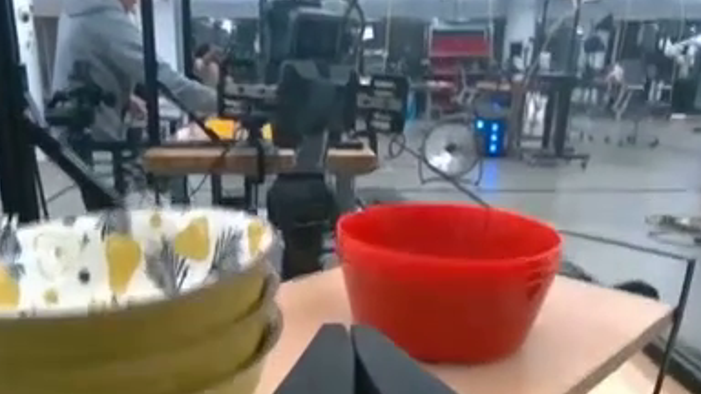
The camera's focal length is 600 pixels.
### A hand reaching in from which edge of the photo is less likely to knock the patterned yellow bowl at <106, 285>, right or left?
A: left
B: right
B

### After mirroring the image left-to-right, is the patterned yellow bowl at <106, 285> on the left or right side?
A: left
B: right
B

